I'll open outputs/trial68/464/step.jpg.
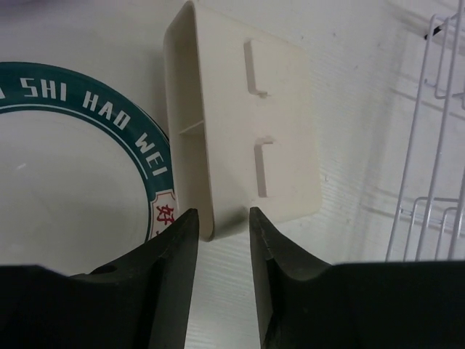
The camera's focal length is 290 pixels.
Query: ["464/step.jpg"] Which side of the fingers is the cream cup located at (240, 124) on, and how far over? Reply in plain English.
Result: For the cream cup located at (240, 124): 0.9 cm right.
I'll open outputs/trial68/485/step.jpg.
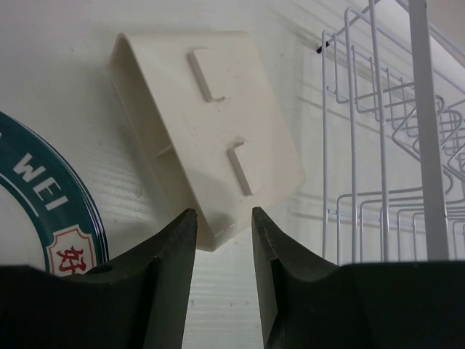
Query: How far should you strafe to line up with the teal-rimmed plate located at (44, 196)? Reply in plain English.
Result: 8.4 cm left or so.
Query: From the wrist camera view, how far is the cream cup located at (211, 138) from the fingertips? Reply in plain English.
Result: Something like 4.3 cm.
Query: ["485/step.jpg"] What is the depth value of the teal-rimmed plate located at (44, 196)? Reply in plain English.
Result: Its depth is about 13.4 cm.
